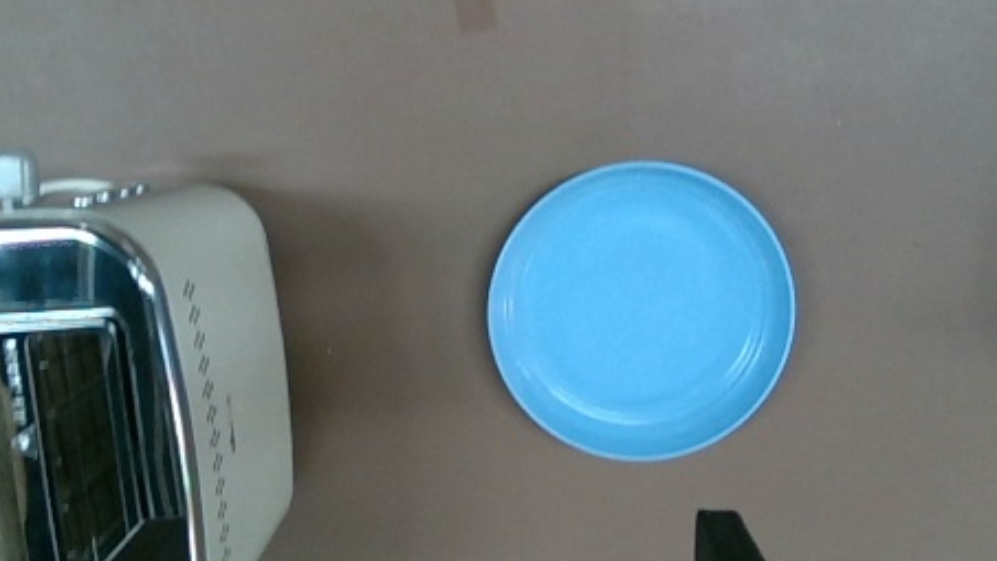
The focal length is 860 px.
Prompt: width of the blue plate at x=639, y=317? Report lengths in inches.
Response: Approximately 7.8 inches.

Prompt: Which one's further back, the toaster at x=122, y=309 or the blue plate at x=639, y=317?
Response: That would be the blue plate.

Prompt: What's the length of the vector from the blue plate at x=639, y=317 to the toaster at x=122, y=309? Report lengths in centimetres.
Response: Roughly 32.1 centimetres.

